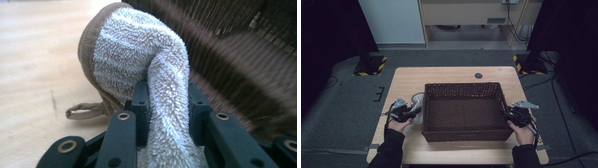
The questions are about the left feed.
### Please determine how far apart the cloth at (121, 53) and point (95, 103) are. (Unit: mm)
Roughly 106 mm.

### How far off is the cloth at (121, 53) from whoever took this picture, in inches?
The depth is 3.6 in.

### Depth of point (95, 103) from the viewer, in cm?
Around 17.8 cm.

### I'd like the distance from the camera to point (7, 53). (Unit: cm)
I'd estimate 21.9 cm.

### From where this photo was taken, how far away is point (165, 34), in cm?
I'd say 9.0 cm.

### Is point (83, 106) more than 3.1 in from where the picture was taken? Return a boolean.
True

